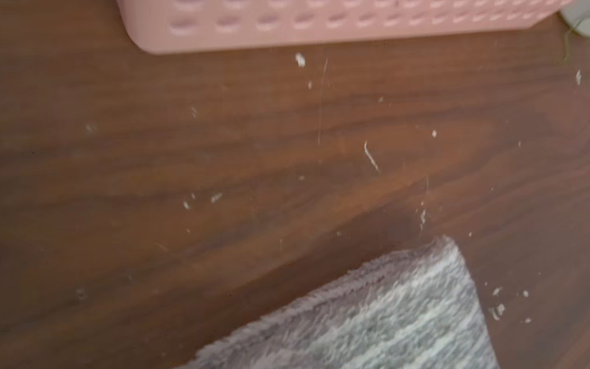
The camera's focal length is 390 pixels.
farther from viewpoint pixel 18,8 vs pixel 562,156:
Pixel 562,156.
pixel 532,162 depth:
224 mm.
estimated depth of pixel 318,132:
173 mm.
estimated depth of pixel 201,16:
130 mm.
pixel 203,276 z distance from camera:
147 mm.
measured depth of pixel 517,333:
195 mm.
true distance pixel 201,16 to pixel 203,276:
82 mm.
